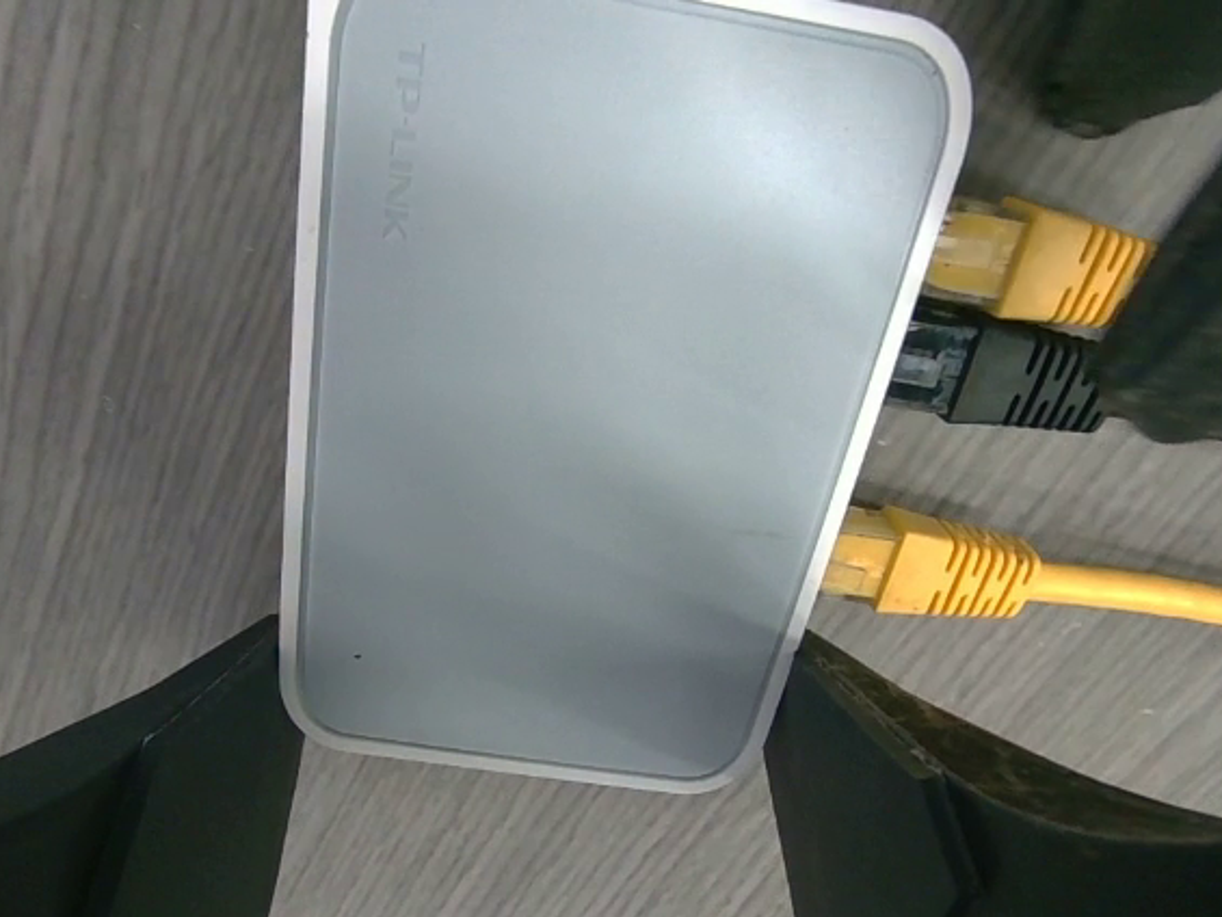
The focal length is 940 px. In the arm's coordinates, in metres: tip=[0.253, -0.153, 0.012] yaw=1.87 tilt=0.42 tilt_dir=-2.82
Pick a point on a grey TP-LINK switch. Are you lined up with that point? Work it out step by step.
Grey TP-LINK switch: at (602, 390)
Going straight down, the gripper lands at: (524, 635)
Gap right in the image ~ 0.009 m
Gap up in the image ~ 0.047 m
Image right, in the arm's axes = (cos(yaw), sin(yaw)) = (cos(1.87), sin(1.87)) = (-0.295, 0.956)
Image up, in the arm's axes = (-sin(yaw), cos(yaw)) = (-0.956, -0.295)
Move = gap right * image right + gap up * image up = 0.009 * (-0.295, 0.956) + 0.047 * (-0.956, -0.295) = (-0.048, -0.005) m
Target = tip + move = (0.253, -0.153) + (-0.048, -0.005) = (0.205, -0.158) m
Length of the move = sqrt((-0.048)**2 + (-0.005)**2) = 0.048 m
Lined up (within 0.02 m)? 0.048 >= 0.02, so no
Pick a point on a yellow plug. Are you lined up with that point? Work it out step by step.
Yellow plug: at (1034, 256)
Going straight down, the gripper lands at: (524, 635)
Gap right in the image ~ 0.062 m
Gap up in the image ~ 0.061 m
Image right, in the arm's axes = (cos(yaw), sin(yaw)) = (cos(1.87), sin(1.87)) = (-0.295, 0.956)
Image up, in the arm's axes = (-sin(yaw), cos(yaw)) = (-0.956, -0.295)
Move = gap right * image right + gap up * image up = 0.062 * (-0.295, 0.956) + 0.061 * (-0.956, -0.295) = (-0.077, 0.041) m
Target = tip + move = (0.253, -0.153) + (-0.077, 0.041) = (0.176, -0.112) m
Length of the move = sqrt((-0.077)**2 + 0.041**2) = 0.087 m
Lined up (within 0.02 m)? 0.087 >= 0.02, so no
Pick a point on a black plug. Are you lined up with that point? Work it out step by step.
Black plug: at (1002, 379)
Going straight down, the gripper lands at: (524, 635)
Gap right in the image ~ 0.062 m
Gap up in the image ~ 0.046 m
Image right, in the arm's axes = (cos(yaw), sin(yaw)) = (cos(1.87), sin(1.87)) = (-0.295, 0.956)
Image up, in the arm's axes = (-sin(yaw), cos(yaw)) = (-0.956, -0.295)
Move = gap right * image right + gap up * image up = 0.062 * (-0.295, 0.956) + 0.046 * (-0.956, -0.295) = (-0.062, 0.046) m
Target = tip + move = (0.253, -0.153) + (-0.062, 0.046) = (0.191, -0.107) m
Length of the move = sqrt((-0.062)**2 + 0.046**2) = 0.077 m
Lined up (within 0.02 m)? 0.077 >= 0.02, so no
